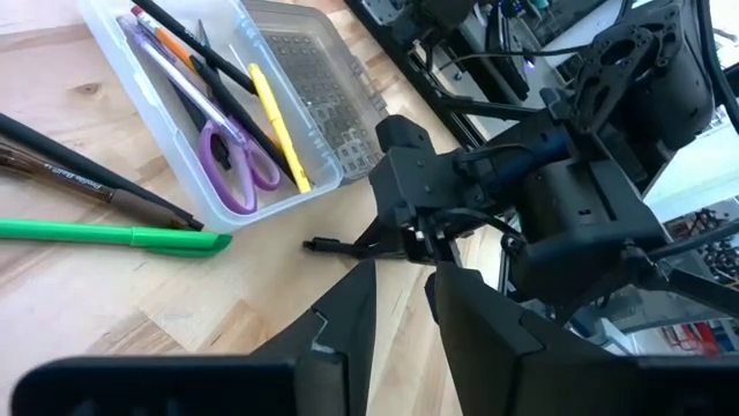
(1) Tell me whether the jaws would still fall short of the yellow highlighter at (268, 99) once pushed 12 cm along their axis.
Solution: yes
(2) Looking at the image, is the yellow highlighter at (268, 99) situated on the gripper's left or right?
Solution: Pretty sure it's left.
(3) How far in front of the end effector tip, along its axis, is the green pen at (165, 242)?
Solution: I'd say 12.0 cm.
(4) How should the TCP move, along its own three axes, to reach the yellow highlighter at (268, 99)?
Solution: It's 10.6 cm left, 3.5 cm up and 25.8 cm forward in the gripper's frame.
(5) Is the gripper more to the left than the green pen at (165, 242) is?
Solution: no
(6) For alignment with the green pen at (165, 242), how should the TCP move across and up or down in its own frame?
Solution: The alignment correction needed for the green pen at (165, 242) in the gripper's frame is 14.3 cm left and 4.4 cm down.
